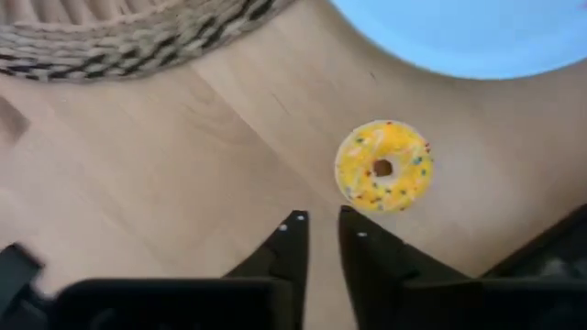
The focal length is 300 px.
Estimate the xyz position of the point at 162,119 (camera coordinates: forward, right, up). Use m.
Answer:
(0.164, -0.074, 0.028)

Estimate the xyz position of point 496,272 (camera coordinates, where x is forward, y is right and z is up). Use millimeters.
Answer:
(155, 104, -54)

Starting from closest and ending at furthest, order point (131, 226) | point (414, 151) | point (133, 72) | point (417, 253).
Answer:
point (417, 253) < point (414, 151) < point (133, 72) < point (131, 226)

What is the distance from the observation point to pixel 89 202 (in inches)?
7.13

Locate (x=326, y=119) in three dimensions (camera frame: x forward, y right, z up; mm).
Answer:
(156, 15, 26)

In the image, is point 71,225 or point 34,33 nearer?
point 34,33

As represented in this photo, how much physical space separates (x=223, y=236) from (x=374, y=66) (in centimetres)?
12.6

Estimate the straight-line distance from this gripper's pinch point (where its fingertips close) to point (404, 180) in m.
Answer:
0.053

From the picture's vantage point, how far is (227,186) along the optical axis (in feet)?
0.558

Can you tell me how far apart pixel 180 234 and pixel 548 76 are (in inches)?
8.32

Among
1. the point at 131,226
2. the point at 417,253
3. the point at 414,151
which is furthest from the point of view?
the point at 131,226

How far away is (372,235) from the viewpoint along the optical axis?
0.081 meters

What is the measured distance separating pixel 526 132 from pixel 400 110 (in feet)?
0.208

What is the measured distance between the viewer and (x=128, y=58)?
157 millimetres

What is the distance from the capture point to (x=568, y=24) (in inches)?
4.88

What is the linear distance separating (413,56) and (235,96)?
0.290ft

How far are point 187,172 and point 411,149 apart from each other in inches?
4.74

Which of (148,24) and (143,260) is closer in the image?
(148,24)

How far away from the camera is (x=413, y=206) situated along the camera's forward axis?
162mm

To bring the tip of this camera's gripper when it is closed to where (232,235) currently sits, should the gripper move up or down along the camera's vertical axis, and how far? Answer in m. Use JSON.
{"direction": "down", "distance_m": 0.020}

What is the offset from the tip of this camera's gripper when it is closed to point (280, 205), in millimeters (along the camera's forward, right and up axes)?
(60, -20, -2)

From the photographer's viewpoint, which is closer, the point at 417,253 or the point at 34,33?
the point at 417,253

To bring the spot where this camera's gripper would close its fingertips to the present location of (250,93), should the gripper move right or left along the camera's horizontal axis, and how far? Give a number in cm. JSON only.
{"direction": "left", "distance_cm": 3.5}

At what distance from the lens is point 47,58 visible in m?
0.160

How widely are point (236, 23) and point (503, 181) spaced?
0.519 feet

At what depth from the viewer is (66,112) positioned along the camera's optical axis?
0.169 meters

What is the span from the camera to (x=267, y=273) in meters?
0.061
